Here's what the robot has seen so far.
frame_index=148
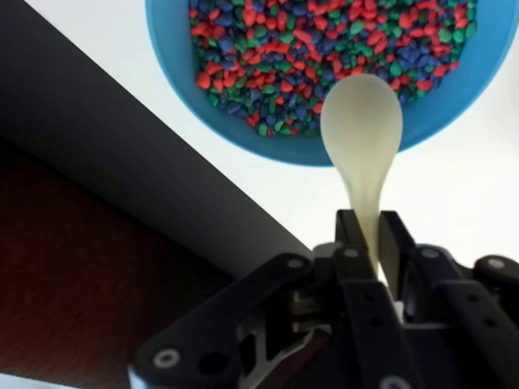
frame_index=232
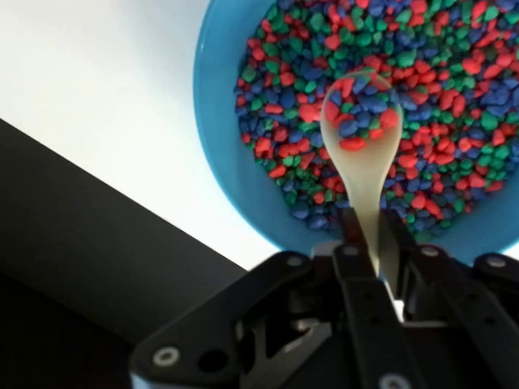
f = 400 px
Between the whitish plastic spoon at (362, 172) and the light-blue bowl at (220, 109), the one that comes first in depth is the whitish plastic spoon.
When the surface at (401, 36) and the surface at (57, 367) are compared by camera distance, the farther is the surface at (57, 367).
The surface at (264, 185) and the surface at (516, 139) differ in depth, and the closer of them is the surface at (516, 139).
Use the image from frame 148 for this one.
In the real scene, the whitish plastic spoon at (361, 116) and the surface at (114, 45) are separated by 19.3 cm, point to point.
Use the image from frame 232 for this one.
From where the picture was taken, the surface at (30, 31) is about 26.6 cm away.
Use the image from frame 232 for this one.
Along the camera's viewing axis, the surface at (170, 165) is 28.5 cm out.
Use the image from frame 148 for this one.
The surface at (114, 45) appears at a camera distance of 28.3 cm.
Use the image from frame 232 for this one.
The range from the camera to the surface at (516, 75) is 17.1 cm.
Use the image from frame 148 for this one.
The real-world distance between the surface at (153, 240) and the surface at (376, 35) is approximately 82.3 cm.
